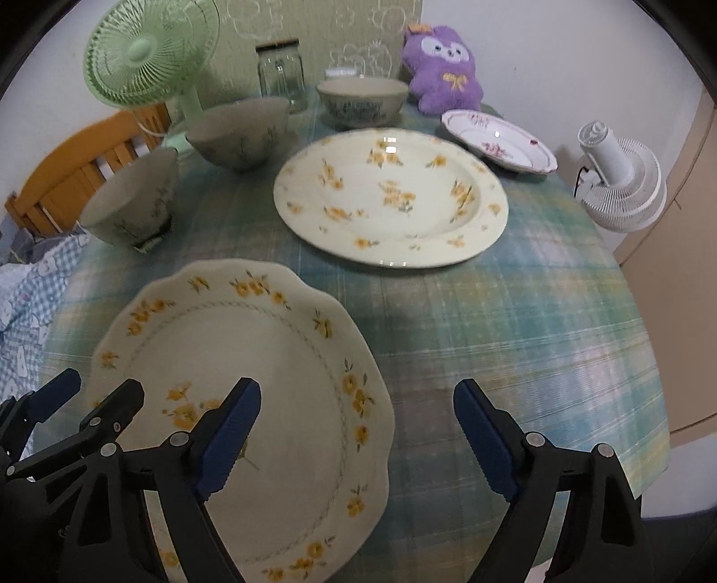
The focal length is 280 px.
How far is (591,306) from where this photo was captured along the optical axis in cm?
19.3

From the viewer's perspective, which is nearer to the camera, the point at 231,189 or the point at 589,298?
the point at 589,298

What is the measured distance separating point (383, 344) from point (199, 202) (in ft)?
0.840

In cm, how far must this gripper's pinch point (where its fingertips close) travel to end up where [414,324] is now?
7.4

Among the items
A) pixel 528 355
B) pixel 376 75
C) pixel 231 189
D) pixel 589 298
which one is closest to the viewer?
pixel 528 355

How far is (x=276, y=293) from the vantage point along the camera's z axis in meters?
0.166

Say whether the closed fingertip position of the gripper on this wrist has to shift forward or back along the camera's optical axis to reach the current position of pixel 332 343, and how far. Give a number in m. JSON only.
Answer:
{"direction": "forward", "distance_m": 0.021}

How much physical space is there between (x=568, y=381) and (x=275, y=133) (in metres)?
0.357

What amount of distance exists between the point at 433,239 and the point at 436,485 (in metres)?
0.158

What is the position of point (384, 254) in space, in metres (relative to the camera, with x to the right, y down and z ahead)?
(0.017, -0.033, 0.174)

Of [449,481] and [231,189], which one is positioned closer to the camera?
[449,481]

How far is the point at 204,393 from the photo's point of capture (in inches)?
6.06

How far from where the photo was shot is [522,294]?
0.199m

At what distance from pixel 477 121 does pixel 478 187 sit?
0.227m

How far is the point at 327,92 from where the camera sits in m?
0.260

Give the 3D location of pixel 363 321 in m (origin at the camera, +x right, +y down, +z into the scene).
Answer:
(0.004, 0.010, 0.188)

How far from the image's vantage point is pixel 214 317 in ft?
0.563

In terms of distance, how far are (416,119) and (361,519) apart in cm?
48.4

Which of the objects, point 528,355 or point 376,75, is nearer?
point 528,355

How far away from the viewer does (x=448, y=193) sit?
0.241 metres

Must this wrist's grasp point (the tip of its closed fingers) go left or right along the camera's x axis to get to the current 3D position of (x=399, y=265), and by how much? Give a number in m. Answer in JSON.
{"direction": "right", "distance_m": 0.025}

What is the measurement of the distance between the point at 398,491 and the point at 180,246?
0.276 metres

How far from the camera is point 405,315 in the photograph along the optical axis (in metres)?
0.191

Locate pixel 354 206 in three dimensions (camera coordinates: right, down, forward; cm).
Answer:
(-0.3, -8.9, 23.6)

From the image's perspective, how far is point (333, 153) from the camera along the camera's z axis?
0.254m

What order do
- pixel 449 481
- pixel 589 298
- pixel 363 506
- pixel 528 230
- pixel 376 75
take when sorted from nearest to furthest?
pixel 363 506
pixel 449 481
pixel 589 298
pixel 528 230
pixel 376 75

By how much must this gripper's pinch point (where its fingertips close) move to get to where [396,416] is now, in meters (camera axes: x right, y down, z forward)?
(0.023, 0.030, 0.028)
